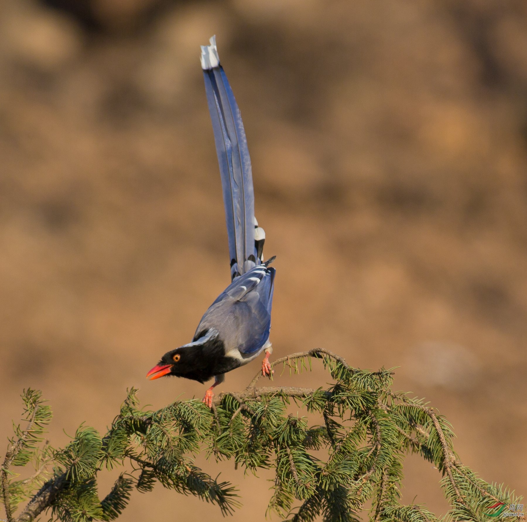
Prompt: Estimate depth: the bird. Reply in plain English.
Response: It's roughly 4.3 ft from the lens.

